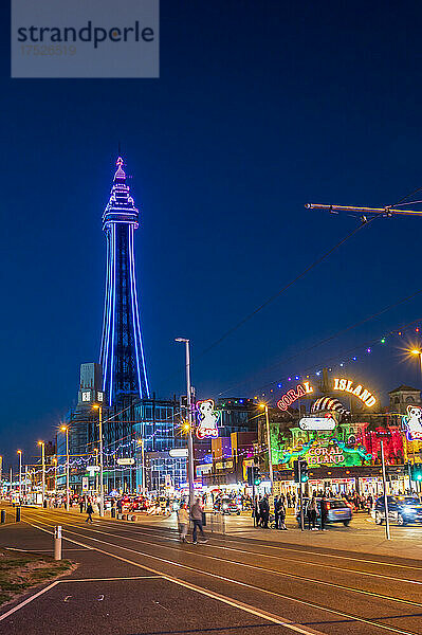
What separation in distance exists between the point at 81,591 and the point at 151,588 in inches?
58.7

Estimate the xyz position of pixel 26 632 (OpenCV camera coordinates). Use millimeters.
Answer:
(-2751, 4704, 10328)

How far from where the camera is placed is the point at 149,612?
1181cm

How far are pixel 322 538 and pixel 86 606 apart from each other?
18584 mm

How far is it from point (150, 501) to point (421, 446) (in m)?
31.5

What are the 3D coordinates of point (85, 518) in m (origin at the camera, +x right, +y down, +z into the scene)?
(-11.89, 18.93, 65.25)

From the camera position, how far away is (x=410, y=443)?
66.9m

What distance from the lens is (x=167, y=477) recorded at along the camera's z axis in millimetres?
76938

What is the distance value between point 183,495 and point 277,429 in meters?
14.1

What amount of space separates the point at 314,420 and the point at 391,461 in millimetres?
17791

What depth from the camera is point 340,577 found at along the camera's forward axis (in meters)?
15.9

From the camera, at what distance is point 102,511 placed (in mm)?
63469

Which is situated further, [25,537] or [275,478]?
[275,478]

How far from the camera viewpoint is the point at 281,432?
7969cm

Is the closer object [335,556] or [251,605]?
[251,605]

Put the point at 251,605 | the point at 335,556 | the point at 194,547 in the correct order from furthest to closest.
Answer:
the point at 194,547, the point at 335,556, the point at 251,605

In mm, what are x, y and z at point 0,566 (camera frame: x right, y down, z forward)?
(-5922, 7008, 19438)

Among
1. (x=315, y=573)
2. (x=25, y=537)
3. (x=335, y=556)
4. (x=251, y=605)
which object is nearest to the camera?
(x=251, y=605)

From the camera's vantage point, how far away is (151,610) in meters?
12.0

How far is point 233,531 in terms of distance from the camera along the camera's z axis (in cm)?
3556

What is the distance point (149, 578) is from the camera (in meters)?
16.5

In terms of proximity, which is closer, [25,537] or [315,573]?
[315,573]

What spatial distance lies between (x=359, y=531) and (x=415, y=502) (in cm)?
827
